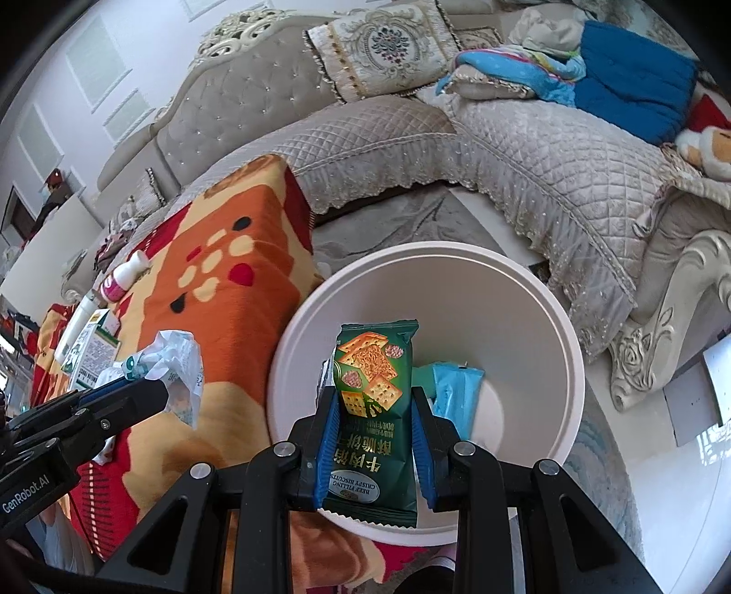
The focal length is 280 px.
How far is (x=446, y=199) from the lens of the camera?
0.996 metres

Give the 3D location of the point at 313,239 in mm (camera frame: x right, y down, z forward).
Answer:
(-219, -342, 1078)

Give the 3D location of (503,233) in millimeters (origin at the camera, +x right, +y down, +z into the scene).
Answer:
(437, -293, 803)

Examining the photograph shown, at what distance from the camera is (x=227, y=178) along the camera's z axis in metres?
0.474

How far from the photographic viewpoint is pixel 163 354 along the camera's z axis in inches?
4.11

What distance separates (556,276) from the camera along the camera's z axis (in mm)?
529

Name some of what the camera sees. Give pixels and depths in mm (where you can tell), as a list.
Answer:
- small white bottle (124, 274)
- bin (526, 293): 221 mm
- green biscuit packet (373, 411): 107 mm
- light blue wrapper (457, 395): 388 mm

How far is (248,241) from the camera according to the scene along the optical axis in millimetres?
271

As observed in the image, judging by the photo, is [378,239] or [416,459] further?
[378,239]

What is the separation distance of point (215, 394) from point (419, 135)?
1.033 metres

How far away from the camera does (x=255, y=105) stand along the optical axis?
105.8cm

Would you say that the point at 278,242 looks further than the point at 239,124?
No

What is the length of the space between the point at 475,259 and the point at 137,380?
0.274 meters

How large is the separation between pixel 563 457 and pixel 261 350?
249 mm

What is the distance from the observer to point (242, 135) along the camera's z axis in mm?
1171

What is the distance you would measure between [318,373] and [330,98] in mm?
1456

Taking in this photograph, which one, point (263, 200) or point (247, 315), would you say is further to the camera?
point (263, 200)

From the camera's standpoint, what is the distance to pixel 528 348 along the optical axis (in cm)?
25.0
